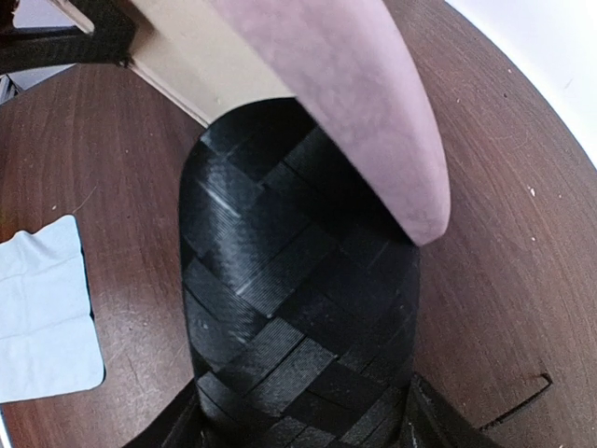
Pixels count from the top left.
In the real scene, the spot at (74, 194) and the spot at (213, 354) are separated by 23.8 cm, point to point.
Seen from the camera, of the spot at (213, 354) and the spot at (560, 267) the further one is the spot at (560, 267).
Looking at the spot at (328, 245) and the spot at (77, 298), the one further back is the spot at (77, 298).
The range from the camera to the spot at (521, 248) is 23.8 cm.
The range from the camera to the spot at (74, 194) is 22.0 cm.
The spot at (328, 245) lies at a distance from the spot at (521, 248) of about 25.9 cm.
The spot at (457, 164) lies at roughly 26.6 cm from the camera.
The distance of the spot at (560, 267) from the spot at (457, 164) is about 14.7 cm.
